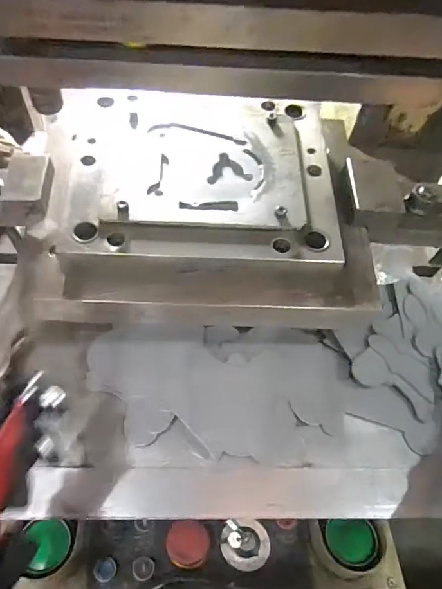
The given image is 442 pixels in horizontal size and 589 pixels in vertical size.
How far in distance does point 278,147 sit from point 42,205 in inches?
12.19

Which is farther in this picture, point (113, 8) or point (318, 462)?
point (318, 462)

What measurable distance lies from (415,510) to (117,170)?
585mm

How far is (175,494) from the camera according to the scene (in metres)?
0.525

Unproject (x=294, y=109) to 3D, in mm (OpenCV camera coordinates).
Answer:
(100, -250, 628)

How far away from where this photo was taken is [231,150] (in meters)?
0.565

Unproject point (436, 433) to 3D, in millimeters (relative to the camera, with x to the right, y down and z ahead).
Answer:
(300, 195, 588)

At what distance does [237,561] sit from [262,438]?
172mm

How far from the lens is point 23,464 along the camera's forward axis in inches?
13.47

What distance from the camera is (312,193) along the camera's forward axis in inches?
21.25

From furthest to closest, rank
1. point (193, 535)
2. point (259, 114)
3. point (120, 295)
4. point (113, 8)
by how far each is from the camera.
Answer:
1. point (259, 114)
2. point (193, 535)
3. point (120, 295)
4. point (113, 8)

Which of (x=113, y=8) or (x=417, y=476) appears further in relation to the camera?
(x=417, y=476)

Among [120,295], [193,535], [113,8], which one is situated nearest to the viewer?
[113,8]

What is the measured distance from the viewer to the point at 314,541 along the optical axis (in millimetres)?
575

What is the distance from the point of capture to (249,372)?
58.3cm

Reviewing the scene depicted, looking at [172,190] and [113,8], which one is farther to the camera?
[172,190]

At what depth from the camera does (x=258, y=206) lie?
514 millimetres

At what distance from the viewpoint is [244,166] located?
551mm

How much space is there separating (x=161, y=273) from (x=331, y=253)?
19.3cm

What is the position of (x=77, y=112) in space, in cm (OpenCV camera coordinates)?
(-19.5, -24.1, 59.6)

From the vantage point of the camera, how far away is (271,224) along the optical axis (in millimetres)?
503

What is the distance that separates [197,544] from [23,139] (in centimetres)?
78.3

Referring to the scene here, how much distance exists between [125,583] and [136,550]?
41mm
